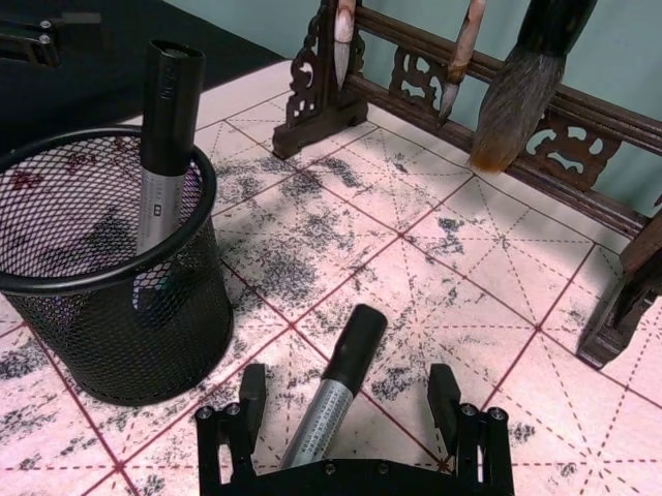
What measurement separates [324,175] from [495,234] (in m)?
0.129

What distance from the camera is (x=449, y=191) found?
303mm

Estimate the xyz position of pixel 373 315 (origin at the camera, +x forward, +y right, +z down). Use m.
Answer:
(0.206, 0.023, 0.034)

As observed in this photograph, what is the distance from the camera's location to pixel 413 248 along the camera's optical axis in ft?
0.852

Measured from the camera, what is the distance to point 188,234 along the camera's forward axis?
12.9 cm

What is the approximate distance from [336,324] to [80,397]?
0.125 m

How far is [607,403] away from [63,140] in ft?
0.908

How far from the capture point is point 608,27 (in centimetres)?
25.6

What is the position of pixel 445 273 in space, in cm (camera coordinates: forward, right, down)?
(24.7, 7.1, 1.5)

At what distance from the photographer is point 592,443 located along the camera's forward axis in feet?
0.599

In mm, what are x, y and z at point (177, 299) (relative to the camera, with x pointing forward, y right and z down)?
(148, -55, 19)

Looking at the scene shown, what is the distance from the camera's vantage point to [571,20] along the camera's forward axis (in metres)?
0.167

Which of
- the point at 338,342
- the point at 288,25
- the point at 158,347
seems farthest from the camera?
the point at 288,25

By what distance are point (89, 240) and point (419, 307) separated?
19.7 cm

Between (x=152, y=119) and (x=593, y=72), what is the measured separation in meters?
0.286

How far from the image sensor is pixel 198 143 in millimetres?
328

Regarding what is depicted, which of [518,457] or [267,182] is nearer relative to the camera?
[518,457]

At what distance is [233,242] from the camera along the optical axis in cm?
25.3

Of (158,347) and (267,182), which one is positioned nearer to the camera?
(158,347)

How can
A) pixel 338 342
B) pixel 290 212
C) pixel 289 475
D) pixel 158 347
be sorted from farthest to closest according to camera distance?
pixel 290 212
pixel 338 342
pixel 158 347
pixel 289 475

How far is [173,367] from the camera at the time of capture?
172mm

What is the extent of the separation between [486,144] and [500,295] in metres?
0.088

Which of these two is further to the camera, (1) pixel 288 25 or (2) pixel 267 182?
(1) pixel 288 25
